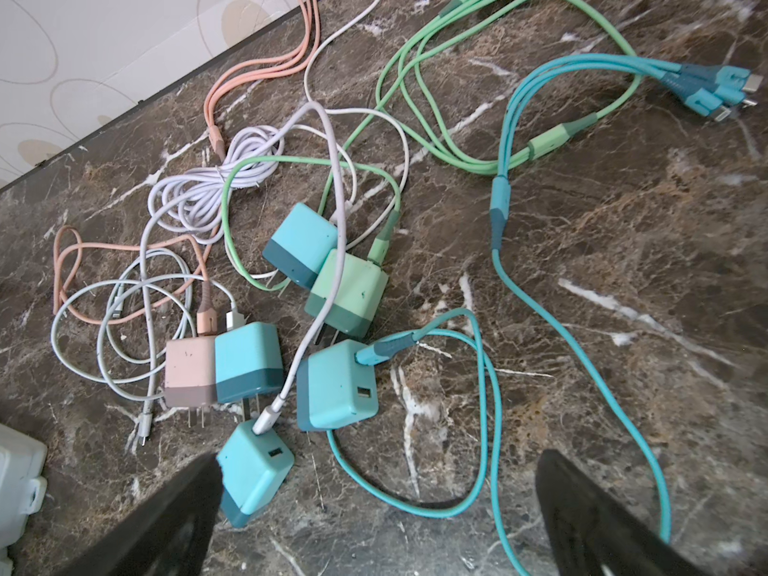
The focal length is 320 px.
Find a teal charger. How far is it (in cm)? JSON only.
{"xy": [257, 471], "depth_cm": 19.7}
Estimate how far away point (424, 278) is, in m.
0.22
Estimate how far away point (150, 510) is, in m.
0.07
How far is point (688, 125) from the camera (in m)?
0.18
